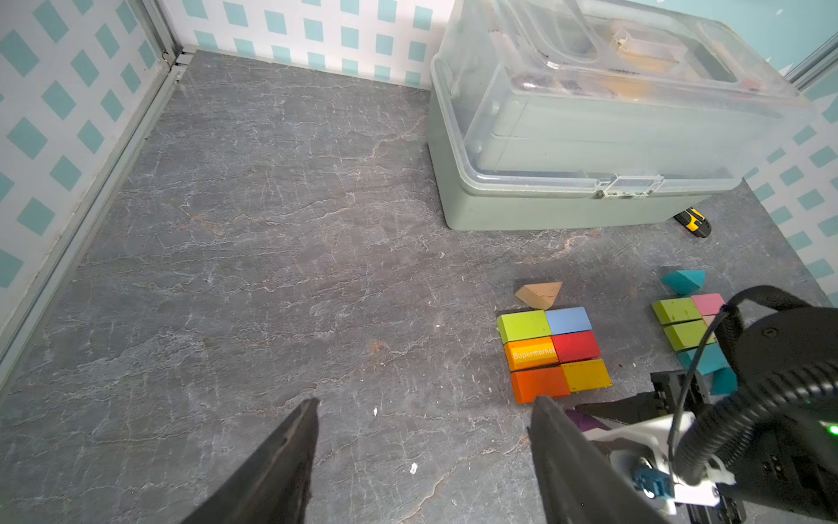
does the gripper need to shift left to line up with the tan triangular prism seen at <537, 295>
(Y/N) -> N
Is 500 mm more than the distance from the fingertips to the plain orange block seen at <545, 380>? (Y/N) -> Y
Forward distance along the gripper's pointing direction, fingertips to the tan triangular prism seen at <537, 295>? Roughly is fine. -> Approx. 0.24 m
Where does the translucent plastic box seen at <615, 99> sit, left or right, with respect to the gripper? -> Right
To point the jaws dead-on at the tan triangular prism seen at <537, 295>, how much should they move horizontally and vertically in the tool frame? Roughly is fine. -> 0.14 m right, 0.12 m down
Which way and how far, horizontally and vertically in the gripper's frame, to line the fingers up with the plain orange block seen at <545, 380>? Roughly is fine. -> 0.14 m right, 0.18 m down
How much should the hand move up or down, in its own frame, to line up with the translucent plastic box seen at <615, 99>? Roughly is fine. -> 0.09 m up
